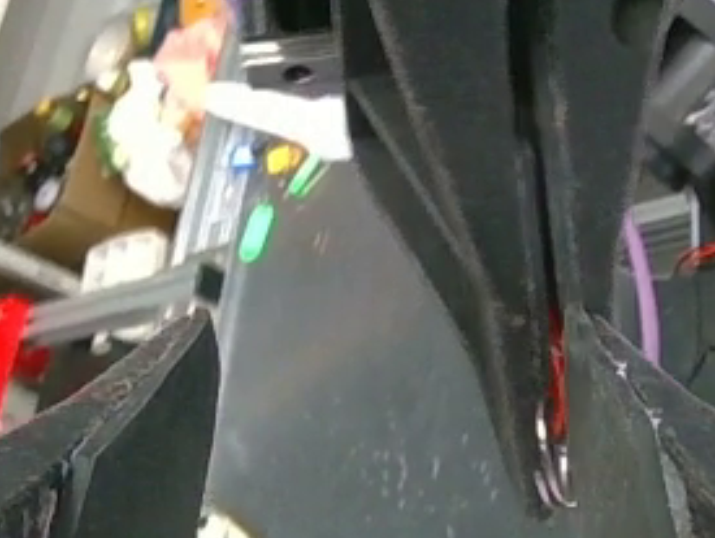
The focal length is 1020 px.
Given the point at (118, 245) and the point at (204, 404), the farther one from the lens is the point at (118, 245).
The distance of the point at (497, 227) from the point at (653, 141) is about 339 mm.
The Euclidean distance from the point at (118, 245) to the point at (399, 219) measures 2031 mm.
